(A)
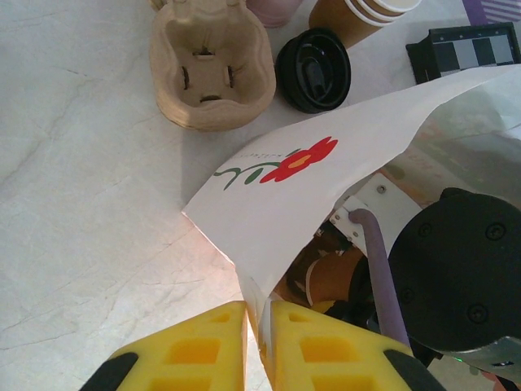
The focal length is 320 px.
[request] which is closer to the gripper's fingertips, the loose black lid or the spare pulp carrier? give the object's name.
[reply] spare pulp carrier
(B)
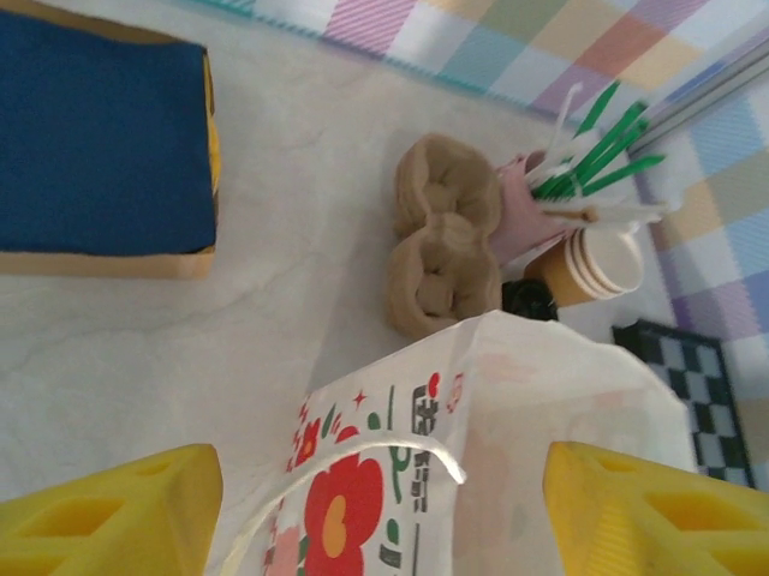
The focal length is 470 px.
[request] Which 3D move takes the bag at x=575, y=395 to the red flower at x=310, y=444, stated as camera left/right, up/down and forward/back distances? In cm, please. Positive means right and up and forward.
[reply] [-15.8, -5.1, +7.1]
